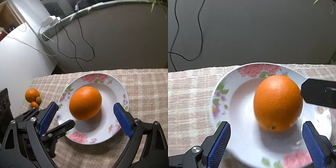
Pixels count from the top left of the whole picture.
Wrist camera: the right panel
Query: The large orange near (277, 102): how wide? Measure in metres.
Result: Around 0.06 metres across.
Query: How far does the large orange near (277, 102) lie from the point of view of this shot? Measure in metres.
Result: The camera is 0.14 metres from the large orange near (277, 102).
